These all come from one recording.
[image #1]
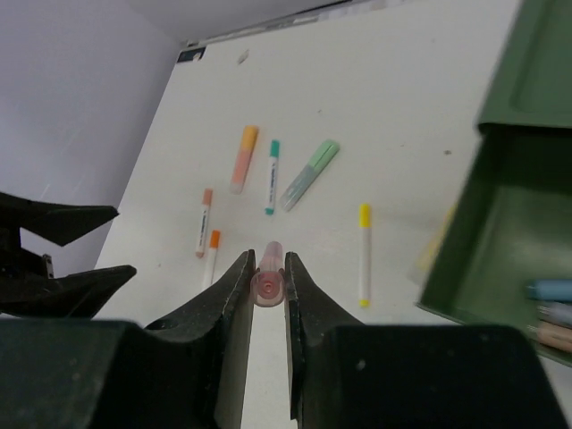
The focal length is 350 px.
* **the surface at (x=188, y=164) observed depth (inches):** 28
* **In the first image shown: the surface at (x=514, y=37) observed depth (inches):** 6
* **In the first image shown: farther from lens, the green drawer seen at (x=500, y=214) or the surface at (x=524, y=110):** green drawer seen at (x=500, y=214)
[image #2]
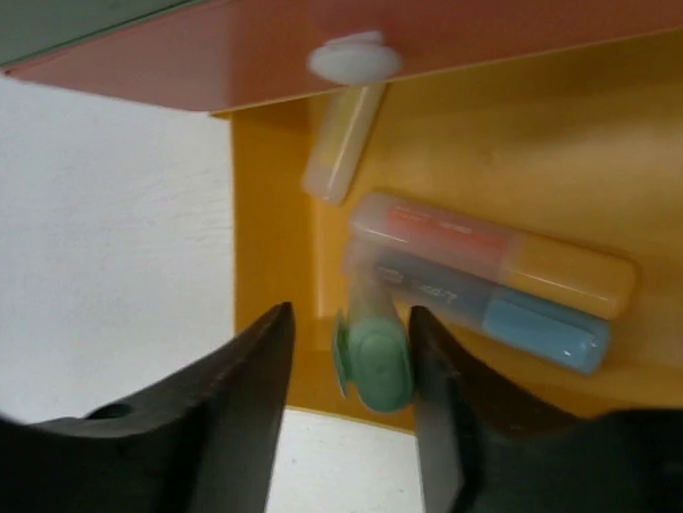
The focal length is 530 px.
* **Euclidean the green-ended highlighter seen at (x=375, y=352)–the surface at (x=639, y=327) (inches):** 5
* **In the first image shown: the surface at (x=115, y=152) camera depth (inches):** 33
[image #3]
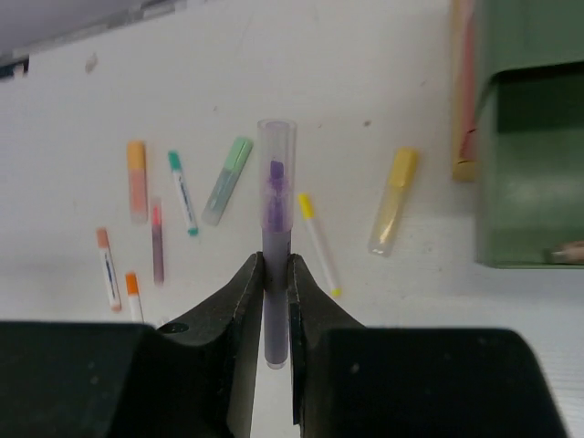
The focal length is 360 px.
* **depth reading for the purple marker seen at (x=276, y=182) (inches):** 5
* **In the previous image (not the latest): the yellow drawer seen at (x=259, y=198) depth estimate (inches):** 9
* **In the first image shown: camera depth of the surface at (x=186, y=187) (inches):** 27
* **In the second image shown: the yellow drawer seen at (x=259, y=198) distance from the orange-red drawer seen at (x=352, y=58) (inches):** 5
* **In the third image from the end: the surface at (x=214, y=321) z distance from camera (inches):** 3
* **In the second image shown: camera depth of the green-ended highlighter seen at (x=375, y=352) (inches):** 5
